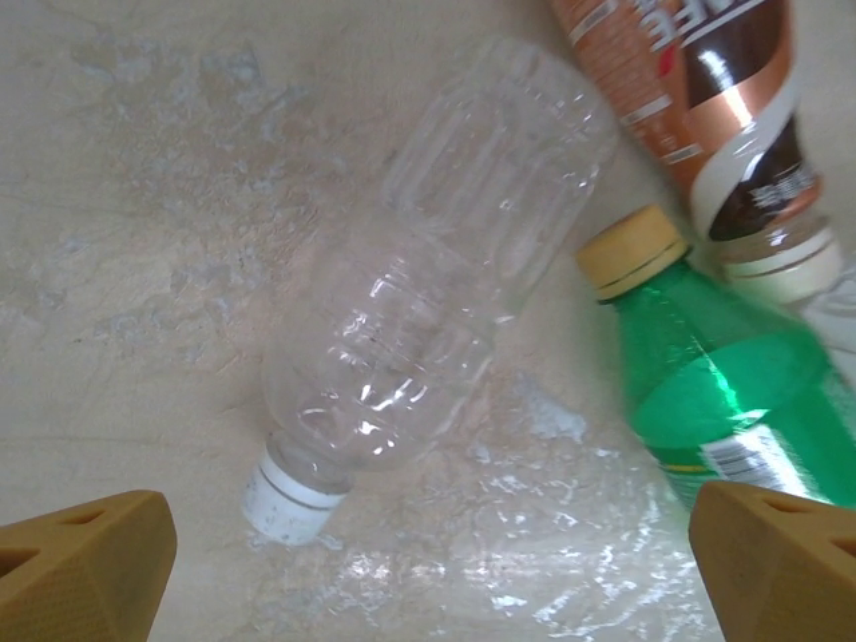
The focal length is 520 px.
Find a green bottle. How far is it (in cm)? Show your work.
Location: (736, 395)
Edge pixels: (635, 432), (798, 322)
Apparent size = √((798 − 635)² + (432 − 322)²) = 197 px
True size ≈ 5.6 cm
Distance from the camera = focal length × true size ÷ apparent size = 520 × 5.6 ÷ 197 = 14.8 cm
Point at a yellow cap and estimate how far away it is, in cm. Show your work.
Location: (644, 244)
Edge pixels: (587, 279), (673, 225)
Apparent size = √((673 − 587)² + (279 − 225)²) = 102 px
True size ≈ 2.9 cm
Distance from the camera = focal length × true size ÷ apparent size = 520 × 2.9 ÷ 102 = 14.8 cm
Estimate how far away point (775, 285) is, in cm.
16.8
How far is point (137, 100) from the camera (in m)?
0.20
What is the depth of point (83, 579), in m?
0.07
